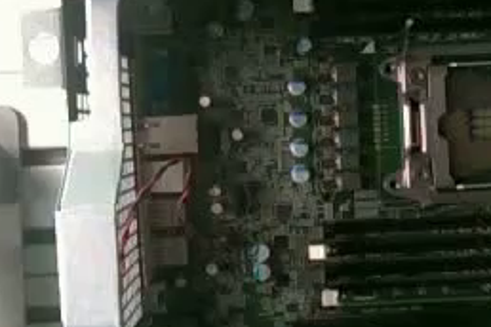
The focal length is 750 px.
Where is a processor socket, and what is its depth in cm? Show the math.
Pixel: (488, 109)
Edge pixels: (478, 45), (484, 201)
Size in the image = √((484 - 478)² + (201 - 45)²) = 156 px
Physical size ≈ 7.5 cm
Depth = focal length · physical size / size in the image = 750 · 7.5 / 156 = 36.1 cm
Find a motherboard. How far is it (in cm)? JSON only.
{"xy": [453, 172], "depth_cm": 35.9}
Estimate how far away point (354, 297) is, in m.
0.347
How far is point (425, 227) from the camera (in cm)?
36.0
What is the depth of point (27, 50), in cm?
22.2
